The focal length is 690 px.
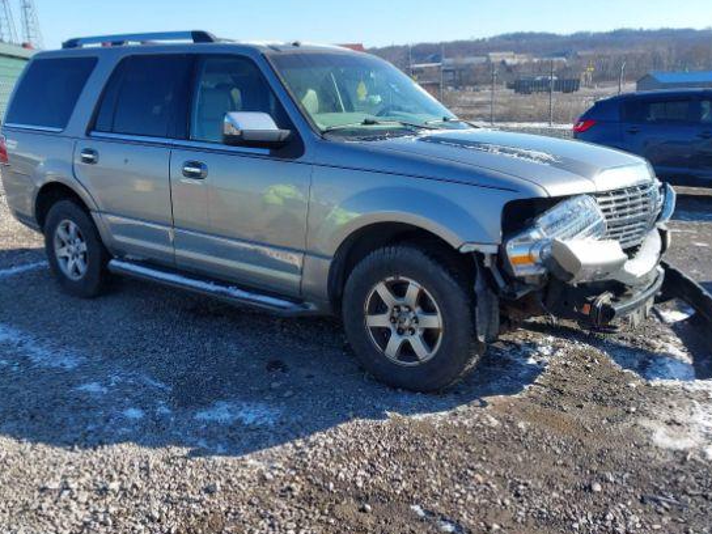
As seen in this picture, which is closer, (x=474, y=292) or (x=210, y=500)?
(x=210, y=500)

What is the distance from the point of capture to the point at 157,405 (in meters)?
3.99

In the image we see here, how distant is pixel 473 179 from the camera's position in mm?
3601

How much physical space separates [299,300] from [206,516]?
5.66 feet

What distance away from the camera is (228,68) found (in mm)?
4721

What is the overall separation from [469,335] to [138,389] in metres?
2.00

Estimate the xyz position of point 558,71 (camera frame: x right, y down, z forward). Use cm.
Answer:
(2002, -1937, 6803)

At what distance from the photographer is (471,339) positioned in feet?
12.3

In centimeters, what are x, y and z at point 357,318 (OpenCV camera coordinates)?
(1, 31, 411)

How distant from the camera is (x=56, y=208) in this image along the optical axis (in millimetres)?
5935

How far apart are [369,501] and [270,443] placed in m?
0.71

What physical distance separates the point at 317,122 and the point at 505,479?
2.37 metres

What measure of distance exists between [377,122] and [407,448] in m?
2.17

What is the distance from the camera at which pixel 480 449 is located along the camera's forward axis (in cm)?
345

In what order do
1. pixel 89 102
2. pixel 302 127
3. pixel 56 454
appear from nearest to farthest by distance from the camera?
pixel 56 454
pixel 302 127
pixel 89 102

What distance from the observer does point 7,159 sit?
6.26 meters

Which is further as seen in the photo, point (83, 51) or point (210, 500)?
point (83, 51)

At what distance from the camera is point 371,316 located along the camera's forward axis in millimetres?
4065

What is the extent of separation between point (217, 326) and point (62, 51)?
109 inches

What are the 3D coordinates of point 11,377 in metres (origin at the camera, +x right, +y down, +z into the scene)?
(-2.15, 0.69, 4.41)

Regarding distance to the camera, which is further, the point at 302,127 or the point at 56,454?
the point at 302,127

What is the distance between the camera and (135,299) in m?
5.91

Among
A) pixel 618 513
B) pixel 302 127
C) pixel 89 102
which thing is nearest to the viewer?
pixel 618 513
